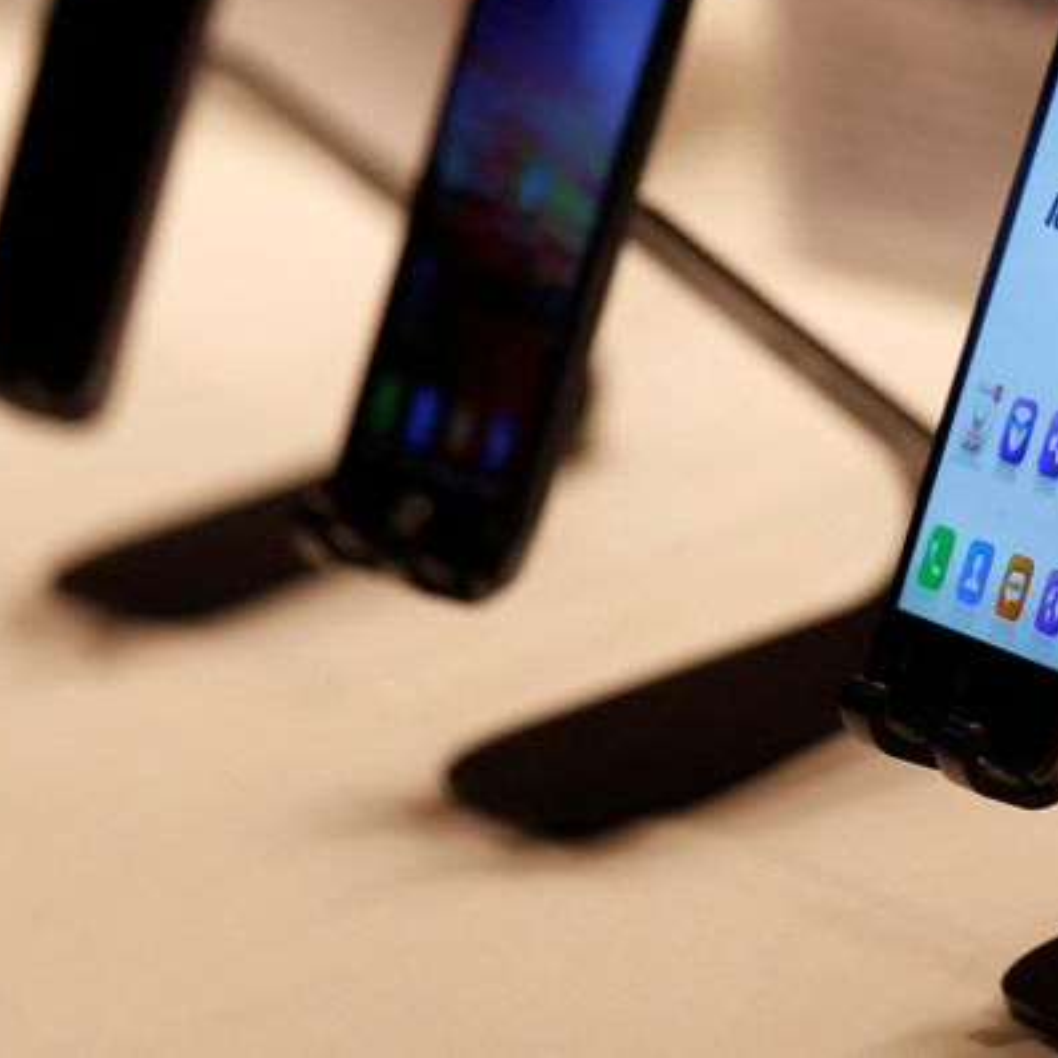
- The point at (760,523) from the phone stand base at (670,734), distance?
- 10.2 cm
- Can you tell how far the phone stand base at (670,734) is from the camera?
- 81.4 cm
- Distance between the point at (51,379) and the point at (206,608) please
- 4.8 cm
